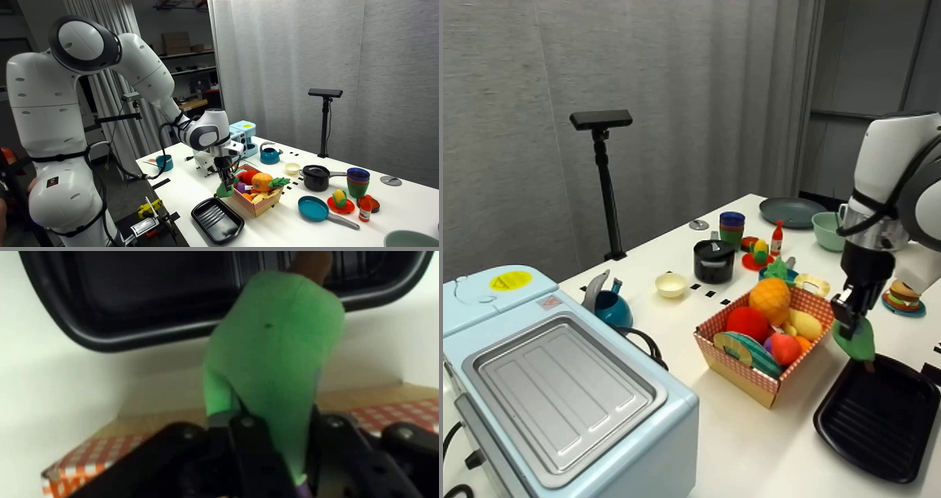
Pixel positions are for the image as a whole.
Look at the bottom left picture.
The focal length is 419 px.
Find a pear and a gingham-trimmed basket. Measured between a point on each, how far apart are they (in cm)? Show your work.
Pear: pixel (276, 325), depth ≈ 15.2 cm
Gingham-trimmed basket: pixel (436, 416), depth ≈ 23.3 cm
Gap across the image ≈ 11.6 cm
Depth gap = 23.3 - 15.2 = 8.1 cm
Distance = √(gap across the image² + depth gap²) = √(11.6² + 8.1²) = 14.1 cm
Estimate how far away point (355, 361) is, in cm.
31.5
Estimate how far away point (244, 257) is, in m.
0.283
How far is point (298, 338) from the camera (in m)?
0.150
